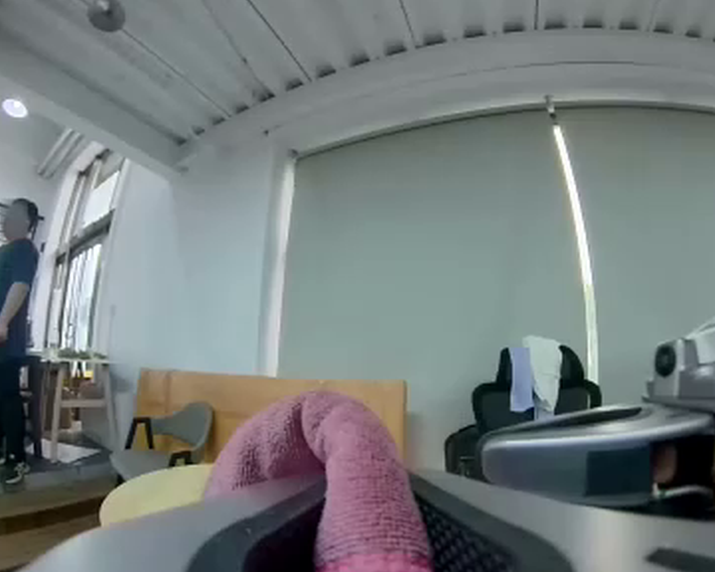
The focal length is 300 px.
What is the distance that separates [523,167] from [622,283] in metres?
0.84

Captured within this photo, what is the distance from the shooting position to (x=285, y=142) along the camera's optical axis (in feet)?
7.12

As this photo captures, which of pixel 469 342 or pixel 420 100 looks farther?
pixel 420 100

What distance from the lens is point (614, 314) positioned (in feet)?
3.95

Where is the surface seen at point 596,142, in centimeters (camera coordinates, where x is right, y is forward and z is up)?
(140.3, 141.4, 89.2)

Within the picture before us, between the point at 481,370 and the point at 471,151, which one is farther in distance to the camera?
the point at 471,151

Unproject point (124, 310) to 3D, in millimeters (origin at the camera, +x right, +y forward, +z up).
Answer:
(-2236, 2452, -194)

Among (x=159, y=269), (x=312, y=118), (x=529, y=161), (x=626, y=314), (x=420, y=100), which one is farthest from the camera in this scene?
(x=159, y=269)

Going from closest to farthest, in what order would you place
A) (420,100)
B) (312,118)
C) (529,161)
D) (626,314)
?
(626,314) → (529,161) → (420,100) → (312,118)

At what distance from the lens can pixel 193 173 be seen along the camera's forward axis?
2456mm

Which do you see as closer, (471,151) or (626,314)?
(626,314)

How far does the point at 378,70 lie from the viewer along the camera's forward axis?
69.03 inches

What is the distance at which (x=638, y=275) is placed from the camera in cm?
119.0

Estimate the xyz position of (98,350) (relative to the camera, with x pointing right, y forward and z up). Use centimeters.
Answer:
(-276.6, 256.5, -62.4)

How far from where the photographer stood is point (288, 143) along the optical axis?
218.6cm

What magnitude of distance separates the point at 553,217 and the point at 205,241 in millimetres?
2303

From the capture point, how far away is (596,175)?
4.522ft

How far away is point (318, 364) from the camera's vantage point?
1.72 meters

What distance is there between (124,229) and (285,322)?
8.150 ft

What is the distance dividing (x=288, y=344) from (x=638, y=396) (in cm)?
196.2

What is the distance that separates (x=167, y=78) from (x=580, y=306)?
118.39 inches

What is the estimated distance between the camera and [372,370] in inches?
62.82

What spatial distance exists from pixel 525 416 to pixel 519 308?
0.59 metres
